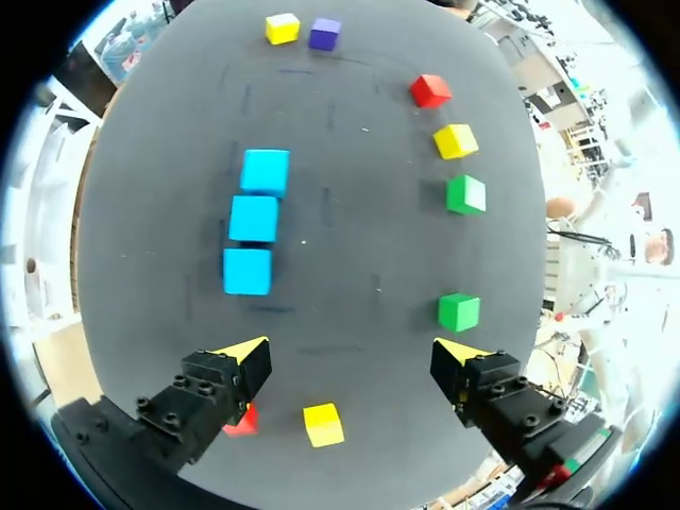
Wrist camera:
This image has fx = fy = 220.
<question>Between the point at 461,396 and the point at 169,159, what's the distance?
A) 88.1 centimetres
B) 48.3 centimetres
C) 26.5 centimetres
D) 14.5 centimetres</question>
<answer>C</answer>
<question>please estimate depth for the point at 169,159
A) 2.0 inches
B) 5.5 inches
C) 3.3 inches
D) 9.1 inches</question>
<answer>B</answer>
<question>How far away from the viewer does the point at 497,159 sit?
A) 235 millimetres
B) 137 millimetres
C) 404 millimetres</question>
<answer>A</answer>
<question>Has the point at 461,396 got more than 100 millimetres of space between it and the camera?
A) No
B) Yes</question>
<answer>A</answer>
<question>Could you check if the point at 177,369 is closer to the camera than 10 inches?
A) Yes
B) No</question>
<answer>A</answer>
